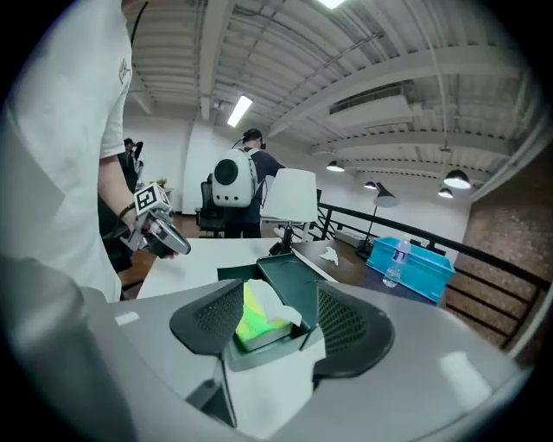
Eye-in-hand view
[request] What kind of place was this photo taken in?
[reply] An indoor workspace with tables
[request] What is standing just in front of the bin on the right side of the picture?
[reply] It is a clear plastic bottle with a label.
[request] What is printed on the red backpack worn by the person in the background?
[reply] The backpack is white, not red.
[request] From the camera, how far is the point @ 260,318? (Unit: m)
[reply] roughly 0.20 m
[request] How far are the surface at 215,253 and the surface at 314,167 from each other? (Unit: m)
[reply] roughly 4.78 m
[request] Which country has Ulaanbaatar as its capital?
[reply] Mongolia
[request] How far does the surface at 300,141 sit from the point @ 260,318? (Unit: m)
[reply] roughly 4.85 m
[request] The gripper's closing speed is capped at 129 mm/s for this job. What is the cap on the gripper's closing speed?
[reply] The gripper's closing speed is capped at 129 mm/s.
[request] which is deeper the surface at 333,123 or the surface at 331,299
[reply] the surface at 333,123
